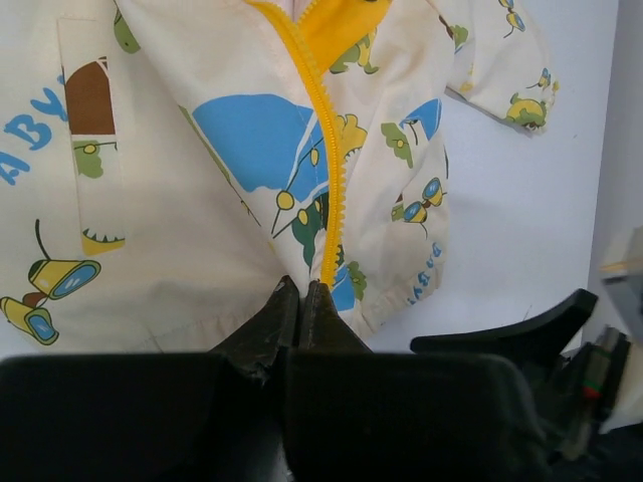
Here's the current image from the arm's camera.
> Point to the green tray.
The camera can't see the green tray from here.
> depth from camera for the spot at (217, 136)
around 5.4 inches
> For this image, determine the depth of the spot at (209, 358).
around 1.5 inches
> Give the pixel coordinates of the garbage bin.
No garbage bin in view, so I can't say.
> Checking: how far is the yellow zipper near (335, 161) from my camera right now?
around 6.0 inches
